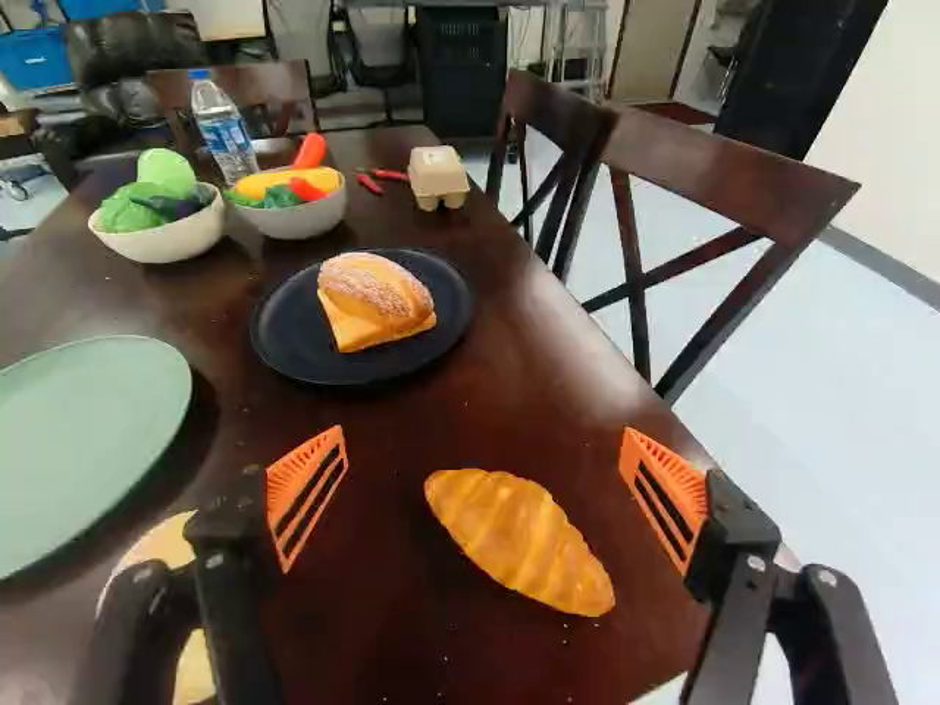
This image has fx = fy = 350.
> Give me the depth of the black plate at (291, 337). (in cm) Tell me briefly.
The black plate at (291, 337) lies at roughly 38.4 centimeters from the camera.
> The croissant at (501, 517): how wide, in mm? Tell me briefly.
Side to side, the width of the croissant at (501, 517) is about 61 millimeters.
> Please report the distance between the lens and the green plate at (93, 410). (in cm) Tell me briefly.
The z-distance from the camera to the green plate at (93, 410) is 31.4 centimeters.
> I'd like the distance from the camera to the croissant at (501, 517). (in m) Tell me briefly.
From where the picture was taken, the croissant at (501, 517) is about 0.222 meters away.
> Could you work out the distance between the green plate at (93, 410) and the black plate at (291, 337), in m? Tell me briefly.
The distance from the green plate at (93, 410) to the black plate at (291, 337) is 0.183 meters.
